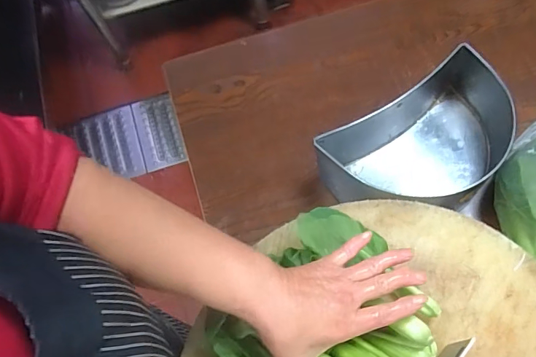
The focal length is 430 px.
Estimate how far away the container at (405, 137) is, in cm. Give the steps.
Edge pixels: (313, 139), (515, 139)
Physical size ≈ 25.2 cm
Apparent size = 515 - 313 = 202 px
Depth = focal length × physical size / apparent size = 430 × 25.2 / 202 = 53.6 cm
